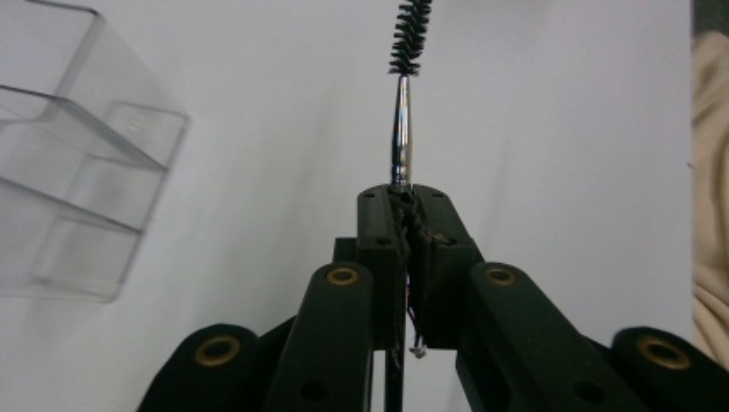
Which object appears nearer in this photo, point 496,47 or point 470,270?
point 470,270

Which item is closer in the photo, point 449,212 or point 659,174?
point 449,212

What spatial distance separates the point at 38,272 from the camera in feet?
0.53

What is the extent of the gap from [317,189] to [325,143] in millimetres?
31

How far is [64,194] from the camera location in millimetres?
163

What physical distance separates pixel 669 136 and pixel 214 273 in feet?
0.94

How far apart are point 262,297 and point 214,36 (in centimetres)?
18.8

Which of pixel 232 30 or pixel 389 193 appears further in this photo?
pixel 232 30

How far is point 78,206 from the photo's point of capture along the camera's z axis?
0.17 m

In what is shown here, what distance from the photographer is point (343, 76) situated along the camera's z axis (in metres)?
0.25

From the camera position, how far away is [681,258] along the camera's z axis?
0.21 meters

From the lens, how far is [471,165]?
0.746ft

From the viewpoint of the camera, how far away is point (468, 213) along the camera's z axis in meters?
0.22

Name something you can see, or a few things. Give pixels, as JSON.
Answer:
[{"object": "thin brush", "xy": [401, 103]}]

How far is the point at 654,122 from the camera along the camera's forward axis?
0.761 ft

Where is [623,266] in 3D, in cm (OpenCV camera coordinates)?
(14.5, 3.4, 20.6)

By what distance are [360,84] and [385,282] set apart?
7.72 inches

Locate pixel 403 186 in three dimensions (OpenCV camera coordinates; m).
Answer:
(0.011, -0.006, 0.106)
